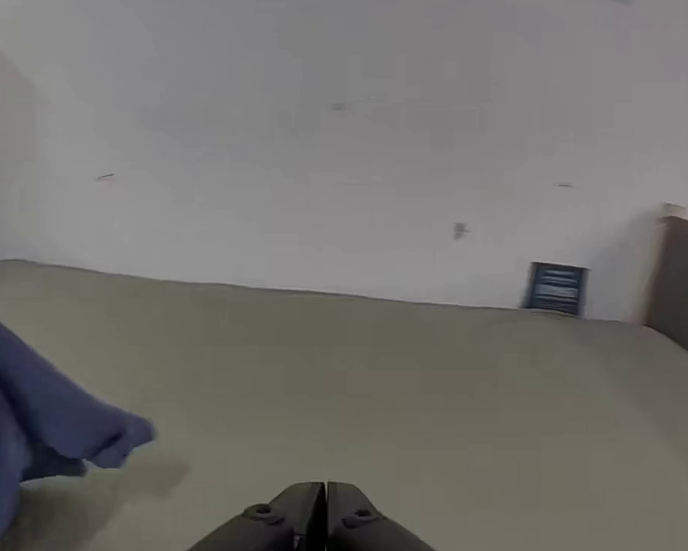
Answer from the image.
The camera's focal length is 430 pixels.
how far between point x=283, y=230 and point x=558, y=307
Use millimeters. 785 mm
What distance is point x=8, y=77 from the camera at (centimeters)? 98.7 cm
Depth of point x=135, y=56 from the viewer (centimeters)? 97.9 cm
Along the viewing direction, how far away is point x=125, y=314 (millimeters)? 816 mm
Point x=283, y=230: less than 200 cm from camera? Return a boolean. True
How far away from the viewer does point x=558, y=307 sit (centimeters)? 111.8 cm
